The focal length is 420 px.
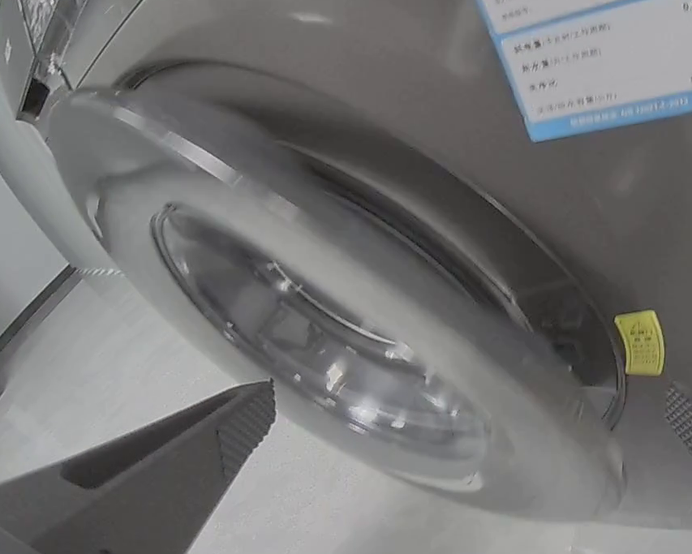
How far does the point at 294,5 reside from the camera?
12.8 cm

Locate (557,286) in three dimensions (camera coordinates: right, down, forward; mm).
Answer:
(93, 7, 173)

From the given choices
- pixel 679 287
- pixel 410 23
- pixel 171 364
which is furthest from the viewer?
pixel 171 364

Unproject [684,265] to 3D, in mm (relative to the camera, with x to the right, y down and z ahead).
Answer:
(122, 2, 124)

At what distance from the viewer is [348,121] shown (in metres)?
0.162

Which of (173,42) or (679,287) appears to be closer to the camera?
(679,287)

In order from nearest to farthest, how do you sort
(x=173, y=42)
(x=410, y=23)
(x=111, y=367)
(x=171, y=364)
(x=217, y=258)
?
(x=410, y=23) → (x=173, y=42) → (x=217, y=258) → (x=171, y=364) → (x=111, y=367)

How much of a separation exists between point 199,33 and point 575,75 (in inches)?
6.13

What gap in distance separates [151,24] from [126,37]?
0.094 feet

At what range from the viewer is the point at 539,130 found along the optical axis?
116 mm

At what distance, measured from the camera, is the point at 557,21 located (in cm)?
8.7

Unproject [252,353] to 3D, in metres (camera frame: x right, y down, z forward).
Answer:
(-0.103, 0.084, 0.480)

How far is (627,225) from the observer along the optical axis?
12.5cm

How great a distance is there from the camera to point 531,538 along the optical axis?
53.6 centimetres

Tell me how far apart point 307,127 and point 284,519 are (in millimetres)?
835

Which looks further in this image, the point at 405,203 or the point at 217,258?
the point at 217,258

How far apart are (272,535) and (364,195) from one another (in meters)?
0.822

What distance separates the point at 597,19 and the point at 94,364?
2.262 m

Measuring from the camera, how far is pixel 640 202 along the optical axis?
0.115 m

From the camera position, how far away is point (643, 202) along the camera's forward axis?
11.4 centimetres

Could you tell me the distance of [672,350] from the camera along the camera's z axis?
161 millimetres

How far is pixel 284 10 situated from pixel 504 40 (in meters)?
0.080

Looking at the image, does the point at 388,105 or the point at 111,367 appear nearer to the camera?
the point at 388,105
